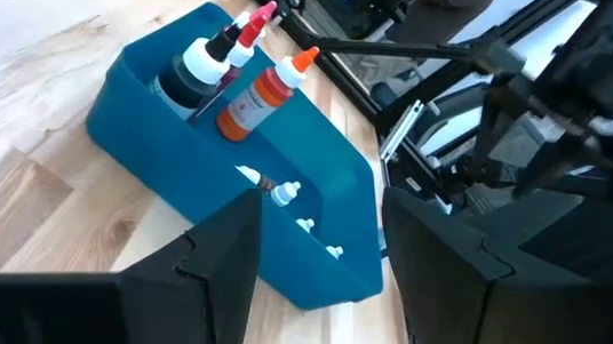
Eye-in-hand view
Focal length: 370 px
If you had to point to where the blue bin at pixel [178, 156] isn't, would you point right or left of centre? right
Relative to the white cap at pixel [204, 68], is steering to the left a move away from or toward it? toward
